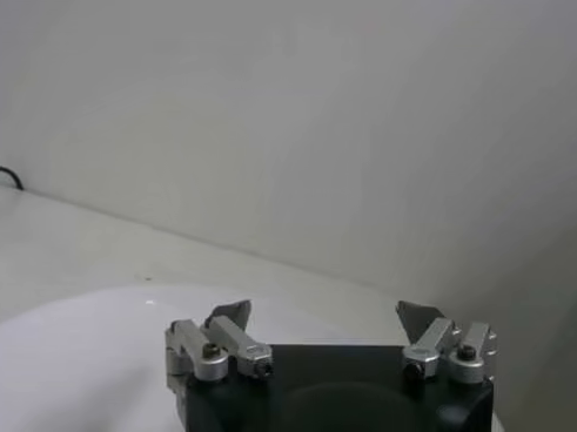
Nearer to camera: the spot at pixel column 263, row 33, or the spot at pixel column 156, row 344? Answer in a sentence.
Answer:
Of the spot at pixel column 156, row 344 and the spot at pixel column 263, row 33, the one nearer the lens is the spot at pixel column 156, row 344.
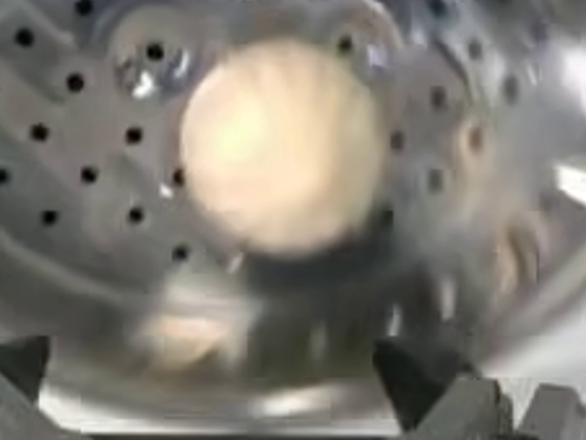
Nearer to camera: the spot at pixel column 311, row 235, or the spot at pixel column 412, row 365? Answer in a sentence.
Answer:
Of the spot at pixel column 412, row 365 and the spot at pixel column 311, row 235, the one nearer the lens is the spot at pixel column 412, row 365.
